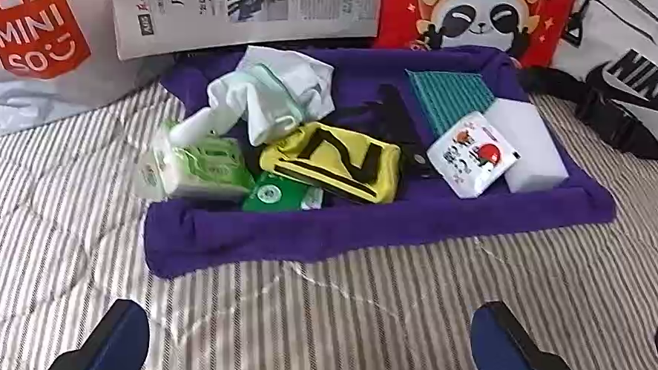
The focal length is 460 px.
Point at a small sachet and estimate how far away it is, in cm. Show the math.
Location: (474, 154)
Edge pixels: (444, 180), (499, 131)
Size in pixels = √((499 - 444)² + (180 - 131)²) = 74 px
True size ≈ 6.3 cm
Distance = focal length · true size / size in pixels = 460 · 6.3 / 74 = 39.2 cm
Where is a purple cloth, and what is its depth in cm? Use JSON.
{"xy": [377, 221], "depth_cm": 31.9}
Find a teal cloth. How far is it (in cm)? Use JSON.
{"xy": [452, 98], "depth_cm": 43.3}
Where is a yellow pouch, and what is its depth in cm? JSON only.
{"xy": [333, 162], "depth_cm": 34.2}
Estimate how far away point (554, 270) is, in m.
0.325
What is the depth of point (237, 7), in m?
0.418
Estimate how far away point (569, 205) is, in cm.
34.3
